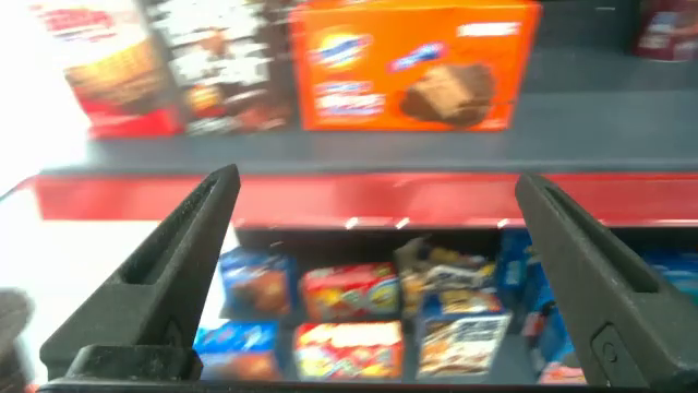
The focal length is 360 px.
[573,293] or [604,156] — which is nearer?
[573,293]

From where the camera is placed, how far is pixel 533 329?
1.760ft

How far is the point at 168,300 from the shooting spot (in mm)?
79

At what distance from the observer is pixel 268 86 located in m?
0.294

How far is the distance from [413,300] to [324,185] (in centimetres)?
31.4

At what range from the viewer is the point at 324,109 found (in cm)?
30.5

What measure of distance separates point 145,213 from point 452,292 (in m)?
0.386

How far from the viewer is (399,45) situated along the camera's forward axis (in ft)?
0.883

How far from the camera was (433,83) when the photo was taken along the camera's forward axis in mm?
283

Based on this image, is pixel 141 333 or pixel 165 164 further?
pixel 165 164

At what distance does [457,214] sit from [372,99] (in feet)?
0.377

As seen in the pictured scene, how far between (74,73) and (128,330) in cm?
31.2

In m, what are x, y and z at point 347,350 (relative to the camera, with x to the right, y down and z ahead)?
(-0.001, 0.210, 0.497)

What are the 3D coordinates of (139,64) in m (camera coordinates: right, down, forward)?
(-0.166, -0.107, 0.284)

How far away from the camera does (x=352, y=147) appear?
11.61 inches

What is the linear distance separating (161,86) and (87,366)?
11.25 inches

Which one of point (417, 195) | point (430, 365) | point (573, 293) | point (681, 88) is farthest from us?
point (430, 365)

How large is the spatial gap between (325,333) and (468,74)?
1.288 ft

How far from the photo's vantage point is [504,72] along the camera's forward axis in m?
0.273

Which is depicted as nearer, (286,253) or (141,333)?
(141,333)

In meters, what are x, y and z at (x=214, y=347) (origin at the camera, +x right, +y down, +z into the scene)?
(-0.191, 0.212, 0.510)

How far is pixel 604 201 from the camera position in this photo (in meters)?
0.259

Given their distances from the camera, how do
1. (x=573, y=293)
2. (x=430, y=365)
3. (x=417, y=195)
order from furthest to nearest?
(x=430, y=365) > (x=417, y=195) > (x=573, y=293)
